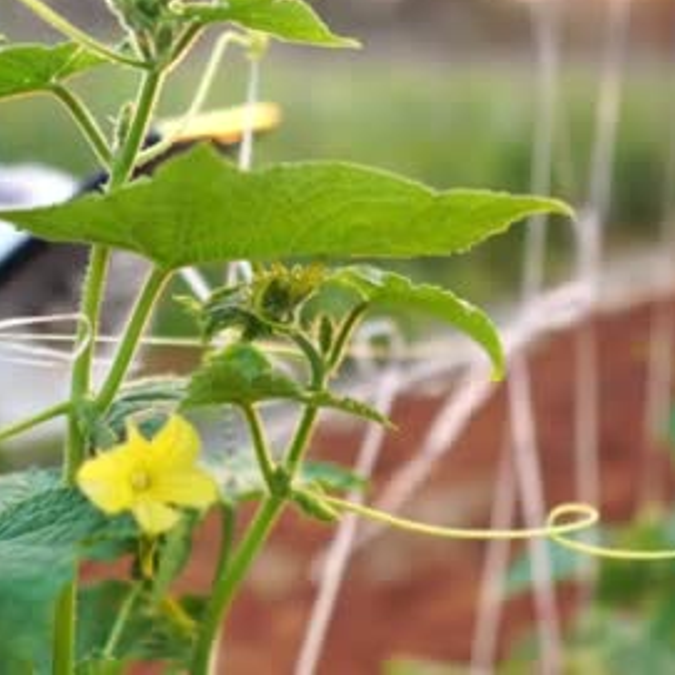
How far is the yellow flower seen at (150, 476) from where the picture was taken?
72.8 cm
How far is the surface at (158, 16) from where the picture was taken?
73.2 cm
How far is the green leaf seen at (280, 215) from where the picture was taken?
72.6 cm
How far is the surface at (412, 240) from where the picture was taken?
75.1 cm
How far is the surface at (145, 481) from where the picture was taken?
72.7 cm
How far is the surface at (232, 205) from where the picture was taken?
71.7 cm
